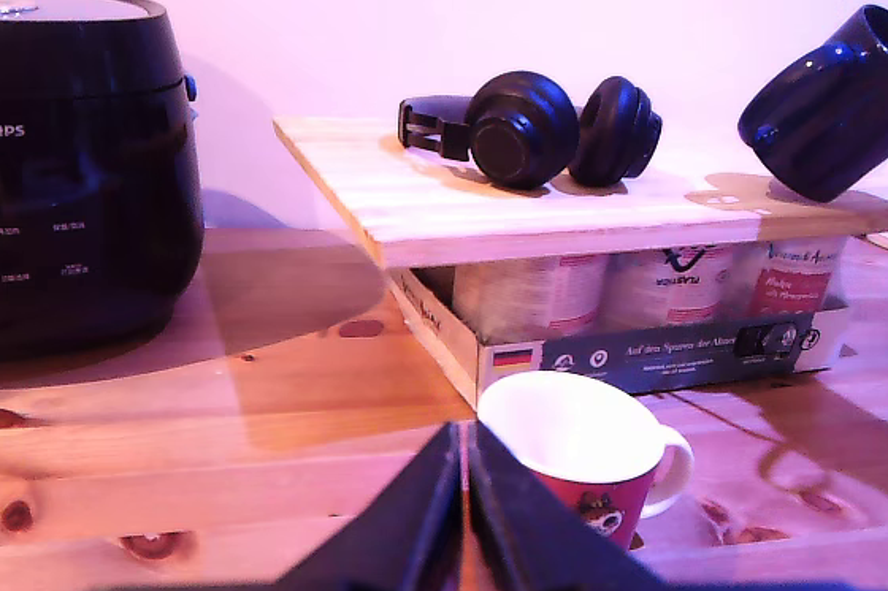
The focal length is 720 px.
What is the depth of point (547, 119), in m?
0.435
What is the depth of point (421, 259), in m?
0.378
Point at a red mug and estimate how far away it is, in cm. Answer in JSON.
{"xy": [581, 433], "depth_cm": 32.7}
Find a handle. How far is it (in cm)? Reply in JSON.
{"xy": [666, 491], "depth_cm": 36.2}
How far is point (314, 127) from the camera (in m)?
0.584
